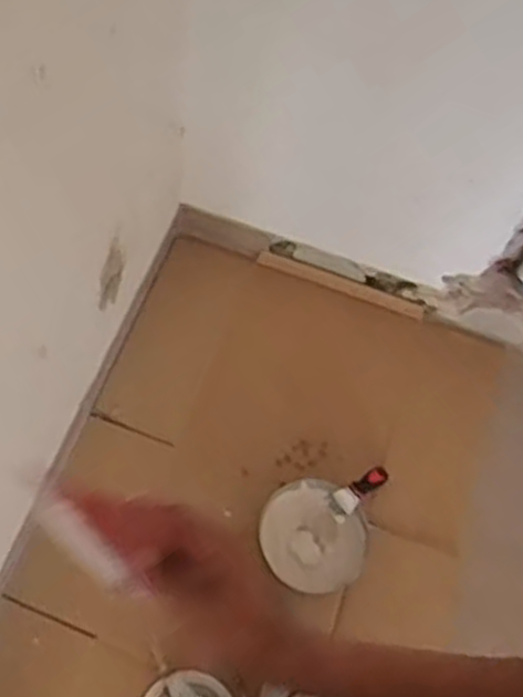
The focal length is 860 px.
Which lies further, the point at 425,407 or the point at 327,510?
the point at 425,407

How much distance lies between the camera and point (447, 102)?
1.38m

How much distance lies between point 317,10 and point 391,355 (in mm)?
747

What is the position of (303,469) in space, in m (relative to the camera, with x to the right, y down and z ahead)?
(0.075, 0.221, 1.671)

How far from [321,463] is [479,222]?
533 millimetres

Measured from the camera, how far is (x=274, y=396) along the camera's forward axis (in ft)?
5.88

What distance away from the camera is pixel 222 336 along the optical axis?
69.63 inches

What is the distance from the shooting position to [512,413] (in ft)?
5.97

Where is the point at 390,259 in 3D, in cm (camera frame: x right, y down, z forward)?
(25.4, -18.1, 172.2)

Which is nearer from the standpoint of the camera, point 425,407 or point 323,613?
point 323,613

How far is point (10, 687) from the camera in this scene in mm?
1438

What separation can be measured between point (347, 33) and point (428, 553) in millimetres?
914

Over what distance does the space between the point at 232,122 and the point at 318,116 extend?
0.547 ft

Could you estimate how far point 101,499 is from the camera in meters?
1.60

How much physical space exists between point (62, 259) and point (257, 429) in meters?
0.71

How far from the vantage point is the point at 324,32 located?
1384mm

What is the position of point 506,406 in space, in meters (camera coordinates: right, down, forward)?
(0.492, 0.109, 1.823)

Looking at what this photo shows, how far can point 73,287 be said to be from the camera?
4.058 ft

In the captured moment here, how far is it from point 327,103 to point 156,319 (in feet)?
1.80

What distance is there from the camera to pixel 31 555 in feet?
4.87
